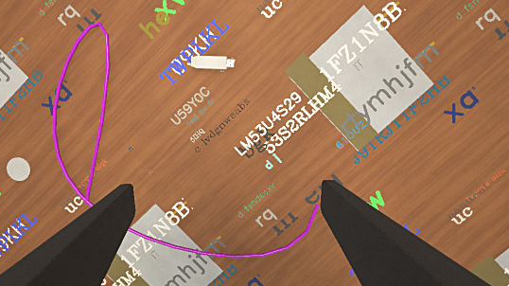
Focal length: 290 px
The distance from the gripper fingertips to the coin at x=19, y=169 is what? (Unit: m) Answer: I estimate 0.27 m.
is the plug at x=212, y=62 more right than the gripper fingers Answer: Nope
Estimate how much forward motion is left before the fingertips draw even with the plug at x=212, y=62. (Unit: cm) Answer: 17 cm or so.
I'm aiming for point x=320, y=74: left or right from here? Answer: Right, no doubt.
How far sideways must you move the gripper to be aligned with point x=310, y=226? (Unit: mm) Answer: 86 mm right, approximately.
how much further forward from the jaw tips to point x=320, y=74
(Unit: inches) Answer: Point x=320, y=74: 7 in.
